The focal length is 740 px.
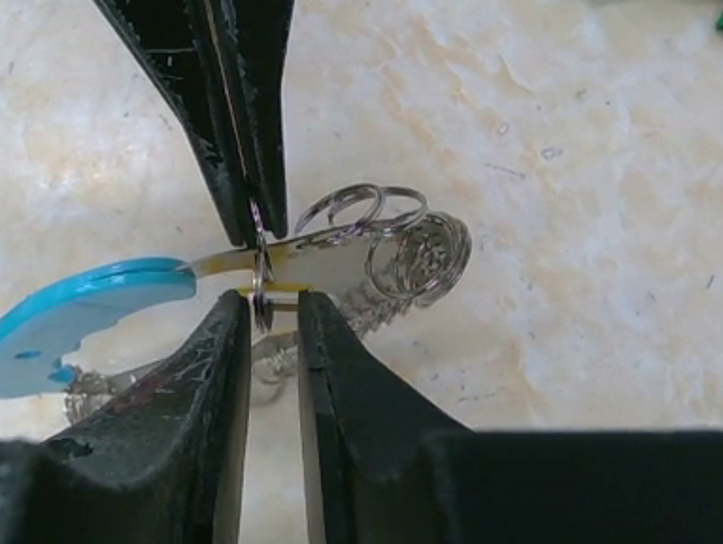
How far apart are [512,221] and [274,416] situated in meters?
0.138

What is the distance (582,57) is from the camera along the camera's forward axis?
0.377 metres

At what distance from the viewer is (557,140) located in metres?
0.360

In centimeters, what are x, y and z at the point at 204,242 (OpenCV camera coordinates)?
(-6.8, -1.3, 31.7)

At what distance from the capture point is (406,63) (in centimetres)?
36.0

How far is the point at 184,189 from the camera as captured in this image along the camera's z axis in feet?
1.058

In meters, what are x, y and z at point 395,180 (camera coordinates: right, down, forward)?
(0.015, -0.042, 0.340)

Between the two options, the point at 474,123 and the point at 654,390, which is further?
the point at 474,123

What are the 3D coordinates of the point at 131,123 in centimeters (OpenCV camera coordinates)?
(-10.6, -6.8, 32.7)

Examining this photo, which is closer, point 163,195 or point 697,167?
point 163,195

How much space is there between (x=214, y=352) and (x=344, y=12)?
29.3 cm

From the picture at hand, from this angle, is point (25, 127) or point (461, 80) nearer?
point (25, 127)

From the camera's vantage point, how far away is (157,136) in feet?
1.075

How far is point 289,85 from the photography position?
0.347 m

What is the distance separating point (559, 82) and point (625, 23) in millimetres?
56

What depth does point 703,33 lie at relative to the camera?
0.394 m

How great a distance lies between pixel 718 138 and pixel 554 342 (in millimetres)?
142

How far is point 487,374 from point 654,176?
0.131 metres

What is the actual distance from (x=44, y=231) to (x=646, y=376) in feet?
0.872

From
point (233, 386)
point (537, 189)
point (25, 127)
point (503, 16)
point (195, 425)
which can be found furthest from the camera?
point (503, 16)

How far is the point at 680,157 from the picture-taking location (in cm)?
36.8

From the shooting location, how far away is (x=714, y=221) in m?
0.360

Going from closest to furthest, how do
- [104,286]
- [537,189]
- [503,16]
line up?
[104,286], [537,189], [503,16]
